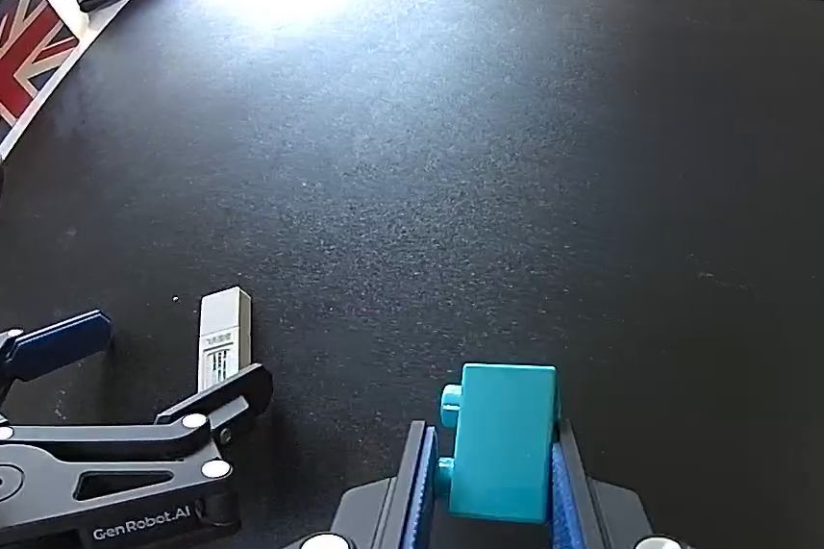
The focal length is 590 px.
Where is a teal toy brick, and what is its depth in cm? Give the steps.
Position in the image: (498, 411)
Endpoints: (492, 519), (501, 365)
Size in pixels = √((501 - 492)² + (519 - 365)²) = 154 px
Physical size ≈ 3.1 cm
Distance = focal length · physical size / size in pixels = 590 · 3.1 / 154 = 11.9 cm
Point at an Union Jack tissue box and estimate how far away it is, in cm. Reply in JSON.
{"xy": [2, 73], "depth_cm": 34.7}
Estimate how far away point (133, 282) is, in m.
0.250
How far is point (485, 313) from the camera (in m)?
0.205
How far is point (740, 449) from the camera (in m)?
0.165
